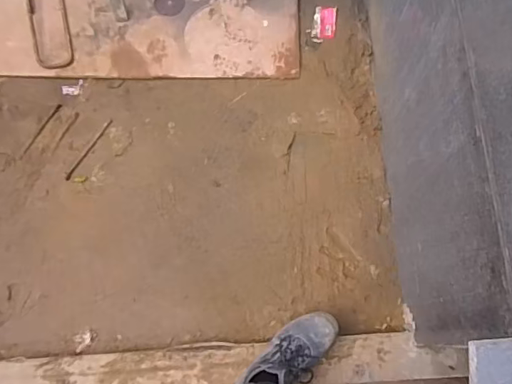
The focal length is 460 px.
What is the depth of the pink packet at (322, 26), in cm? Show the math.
Opposite edges: (323, 7), (320, 42)
Real size ~ 11.5 cm
Apparent size = sqrt((323 - 320)**2 + (42 - 7)**2) = 35 px
Depth = focal length * real size / apparent size = 460 * 11.5 / 35 = 151.1 cm
